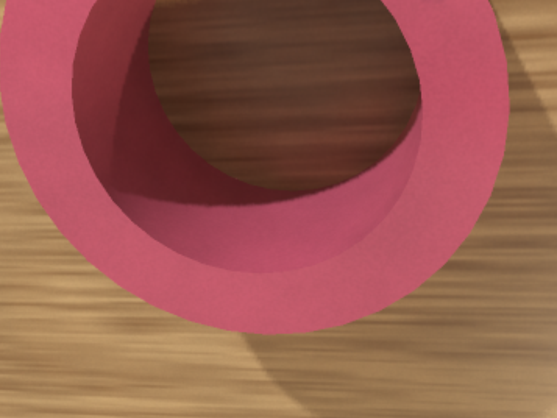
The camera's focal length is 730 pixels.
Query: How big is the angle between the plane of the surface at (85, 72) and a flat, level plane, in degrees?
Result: 90
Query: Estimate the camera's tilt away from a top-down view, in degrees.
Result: 27
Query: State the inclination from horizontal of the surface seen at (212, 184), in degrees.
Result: 90
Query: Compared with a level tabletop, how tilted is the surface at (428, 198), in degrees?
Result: 0
